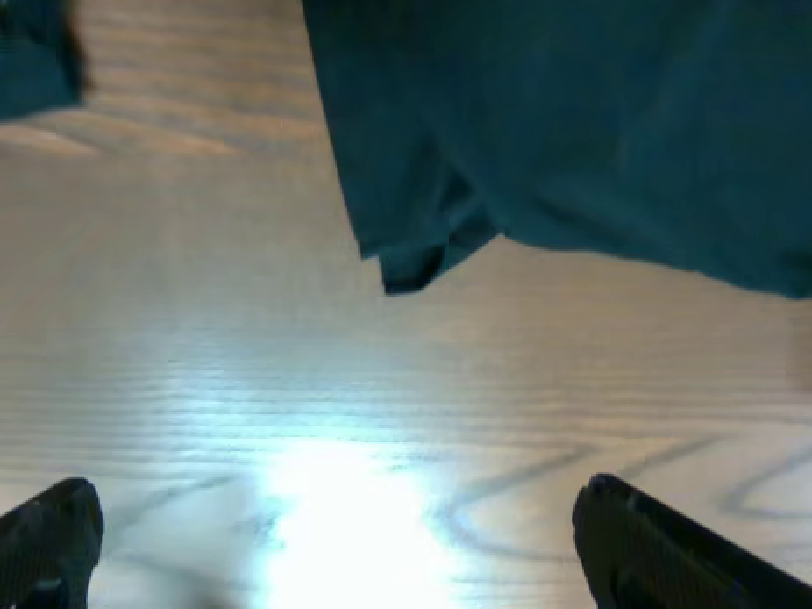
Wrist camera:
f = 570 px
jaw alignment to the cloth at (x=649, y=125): right: 17.8 cm, then up: 2.1 cm
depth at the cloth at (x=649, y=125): 32.7 cm
